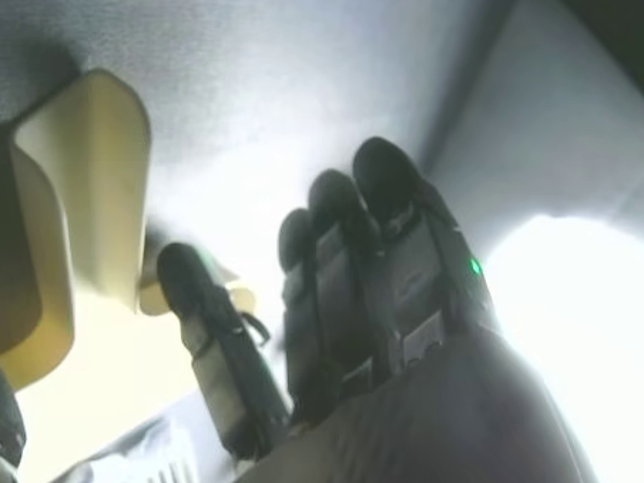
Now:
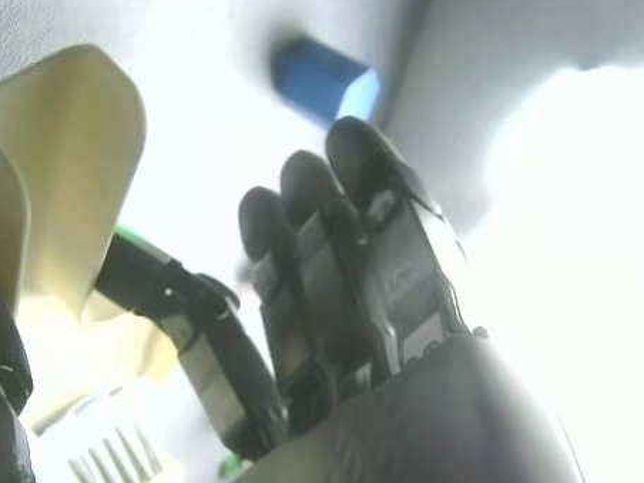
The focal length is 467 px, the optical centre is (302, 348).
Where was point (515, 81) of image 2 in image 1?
[502, 217]
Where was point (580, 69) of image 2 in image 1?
[552, 216]
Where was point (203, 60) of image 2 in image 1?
[292, 203]
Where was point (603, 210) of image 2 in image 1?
[567, 317]
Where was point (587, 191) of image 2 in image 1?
[555, 302]
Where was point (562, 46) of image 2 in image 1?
[539, 199]
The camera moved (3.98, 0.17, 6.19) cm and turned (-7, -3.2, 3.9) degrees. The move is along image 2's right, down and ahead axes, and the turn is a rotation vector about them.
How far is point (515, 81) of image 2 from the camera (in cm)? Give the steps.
In image 1: (502, 217)
Lens distortion: small
Corrected for the turn = (502, 217) rotated by (7, 3.2, -3.9) degrees = (532, 133)
Parallax in y = 133 − 81 = 52 px
Pixels from centre = 133 − 348 = -215 px
Depth = (focal length × move down − pixels from centre × move ahead) ÷ parallax = (467 × 0.17 − (-215) × 6.19) ÷ 52 = (79.39 − (-1330.85)) ÷ 52 = 1410.24 ÷ 52 = 27.1 cm
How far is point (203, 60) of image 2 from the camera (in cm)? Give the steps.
In image 1: (292, 203)
Lens distortion: small
Corrected for the turn = (292, 203) rotated by (7, 3.2, -3.9) degrees = (306, 138)
Parallax in x = 306 − 203 = 103 px
Pixels from centre = 306 − 302 = 4 px
Depth = (focal length × move right − pixels from centre × move ahead) ÷ parallax = (467 × 3.98 − 4 × 6.19) ÷ 103 = (1858.66 − 24.76) ÷ 103 = 1833.9 ÷ 103 = 17.8 cm
